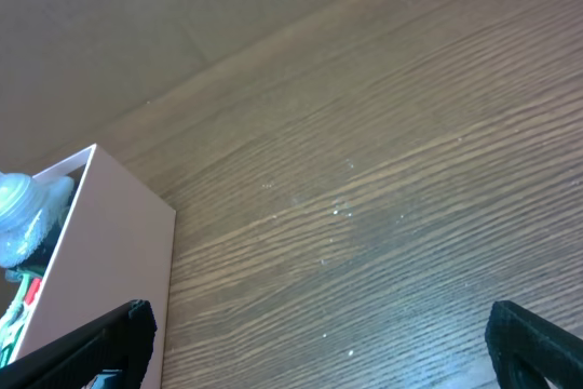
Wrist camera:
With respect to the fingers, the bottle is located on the left.
